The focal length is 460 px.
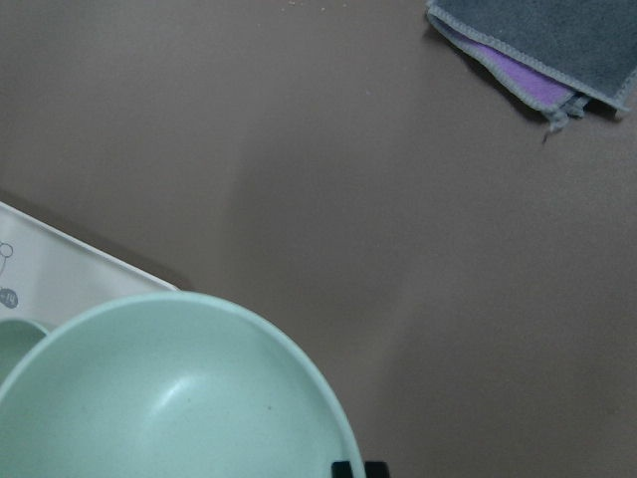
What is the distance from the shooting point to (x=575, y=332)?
0.850 ft

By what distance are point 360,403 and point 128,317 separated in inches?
6.69

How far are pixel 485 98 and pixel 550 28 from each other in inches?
2.07

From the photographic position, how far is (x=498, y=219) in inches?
11.06

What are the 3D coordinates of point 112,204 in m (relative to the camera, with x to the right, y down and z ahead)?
(-0.175, -0.028, 0.389)

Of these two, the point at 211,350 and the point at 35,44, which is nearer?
the point at 211,350

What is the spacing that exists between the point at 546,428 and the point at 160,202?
12.25 inches

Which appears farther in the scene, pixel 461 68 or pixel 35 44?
pixel 35 44

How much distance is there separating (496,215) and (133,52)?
33.1 cm

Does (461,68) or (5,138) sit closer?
(461,68)

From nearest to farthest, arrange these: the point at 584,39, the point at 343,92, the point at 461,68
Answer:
1. the point at 584,39
2. the point at 461,68
3. the point at 343,92

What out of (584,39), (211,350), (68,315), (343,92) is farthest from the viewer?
(68,315)

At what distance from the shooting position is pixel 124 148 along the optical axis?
15.43 inches

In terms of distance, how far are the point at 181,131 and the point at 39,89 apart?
17.9 cm

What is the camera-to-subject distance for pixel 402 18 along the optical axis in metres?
0.32

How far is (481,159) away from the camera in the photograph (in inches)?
11.35

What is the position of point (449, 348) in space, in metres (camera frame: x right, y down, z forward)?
(0.079, 0.068, 0.282)

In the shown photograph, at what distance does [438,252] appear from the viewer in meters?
0.29

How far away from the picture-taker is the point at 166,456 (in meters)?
0.19

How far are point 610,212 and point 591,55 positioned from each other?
92mm

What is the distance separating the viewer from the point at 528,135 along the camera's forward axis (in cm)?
28.0

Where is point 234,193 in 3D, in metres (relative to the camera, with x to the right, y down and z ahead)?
(-0.065, -0.033, 0.348)

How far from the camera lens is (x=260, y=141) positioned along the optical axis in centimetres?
34.6
